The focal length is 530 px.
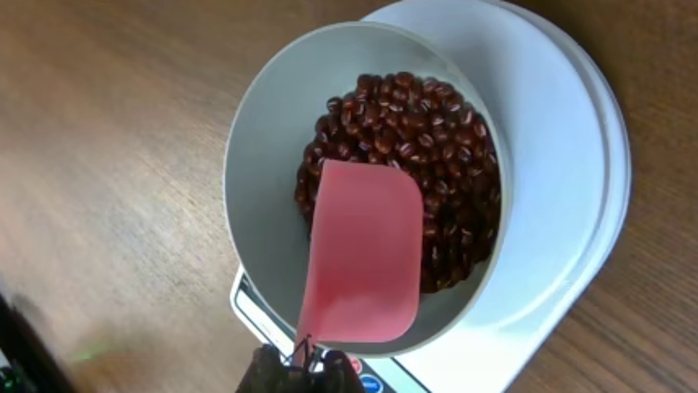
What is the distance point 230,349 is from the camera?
0.353 meters

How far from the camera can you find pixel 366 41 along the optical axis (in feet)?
0.642

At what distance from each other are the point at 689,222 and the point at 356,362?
0.160m

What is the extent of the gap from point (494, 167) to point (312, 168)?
81mm

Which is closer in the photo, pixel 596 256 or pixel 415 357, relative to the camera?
pixel 596 256

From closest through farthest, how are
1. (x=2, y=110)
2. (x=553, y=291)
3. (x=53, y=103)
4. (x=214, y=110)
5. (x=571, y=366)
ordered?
(x=553, y=291) < (x=571, y=366) < (x=214, y=110) < (x=53, y=103) < (x=2, y=110)

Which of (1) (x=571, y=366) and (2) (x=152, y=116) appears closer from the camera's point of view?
(1) (x=571, y=366)

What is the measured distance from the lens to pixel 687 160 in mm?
208

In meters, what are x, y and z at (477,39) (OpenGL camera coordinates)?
(0.049, 0.060, -0.206)

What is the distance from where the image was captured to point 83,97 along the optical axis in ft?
1.404

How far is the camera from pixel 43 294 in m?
0.492

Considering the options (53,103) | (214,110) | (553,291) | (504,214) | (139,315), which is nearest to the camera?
(504,214)

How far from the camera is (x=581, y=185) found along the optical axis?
0.634 ft

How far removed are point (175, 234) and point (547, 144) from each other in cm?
27.1

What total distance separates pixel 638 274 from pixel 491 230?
0.067 metres

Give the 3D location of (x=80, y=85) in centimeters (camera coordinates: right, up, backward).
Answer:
(-22.7, 9.4, -43.0)

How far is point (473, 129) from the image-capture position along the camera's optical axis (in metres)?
0.205

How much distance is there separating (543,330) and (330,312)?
14.3 centimetres

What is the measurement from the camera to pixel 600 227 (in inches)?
7.89

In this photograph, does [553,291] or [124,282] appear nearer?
[553,291]

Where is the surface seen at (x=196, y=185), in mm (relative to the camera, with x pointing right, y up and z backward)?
(-106, 8, -359)

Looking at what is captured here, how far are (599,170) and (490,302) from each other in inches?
2.55

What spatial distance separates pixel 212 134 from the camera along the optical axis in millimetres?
347
